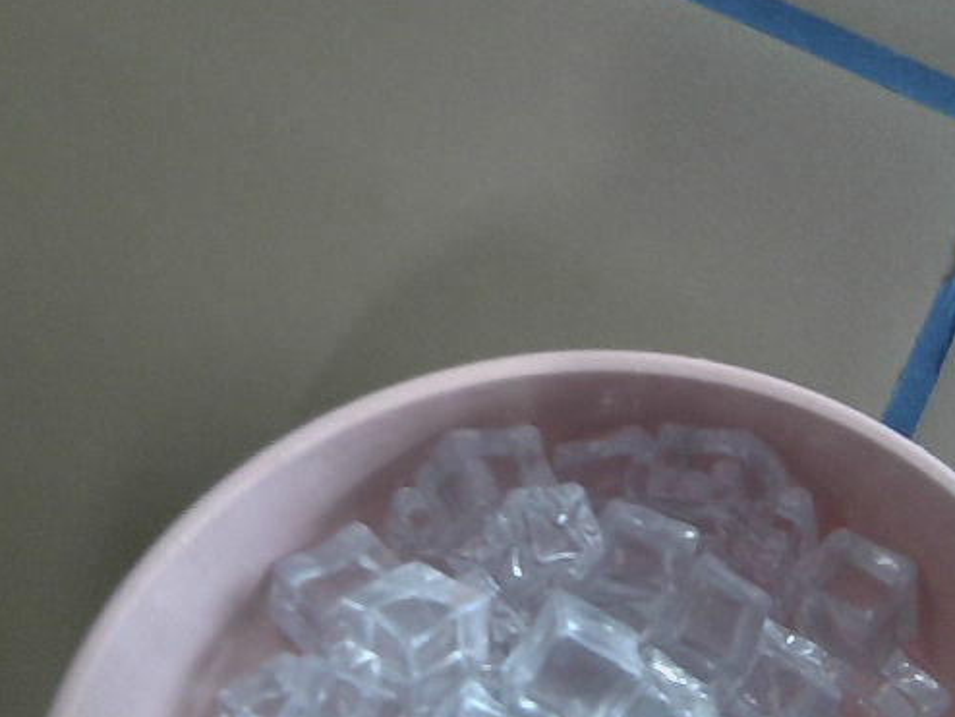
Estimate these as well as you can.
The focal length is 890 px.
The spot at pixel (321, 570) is 4.8 centimetres above the table.
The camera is 25.0 centimetres above the table.
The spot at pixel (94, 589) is 0.0 centimetres above the table.
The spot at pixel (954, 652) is 5.1 centimetres above the table.
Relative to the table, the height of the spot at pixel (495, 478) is 4.7 centimetres.
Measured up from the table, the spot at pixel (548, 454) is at 4.0 centimetres.
